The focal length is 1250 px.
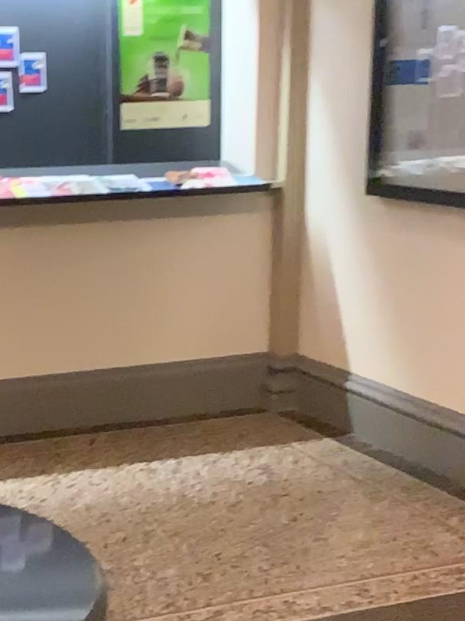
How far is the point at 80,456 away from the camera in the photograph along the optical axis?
16.1 feet

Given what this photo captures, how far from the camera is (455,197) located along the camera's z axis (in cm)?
451

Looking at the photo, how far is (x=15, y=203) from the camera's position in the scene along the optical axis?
4.95m

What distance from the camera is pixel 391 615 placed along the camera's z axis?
11.3 feet

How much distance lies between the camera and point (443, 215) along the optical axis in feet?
15.1

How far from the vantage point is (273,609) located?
3466 millimetres
